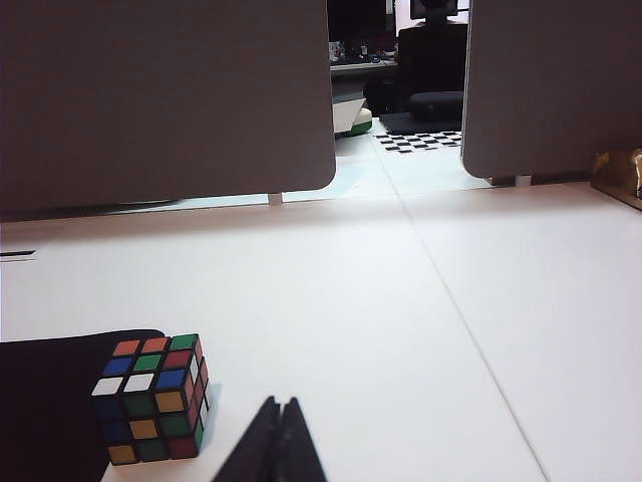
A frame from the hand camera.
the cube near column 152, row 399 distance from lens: 278 millimetres
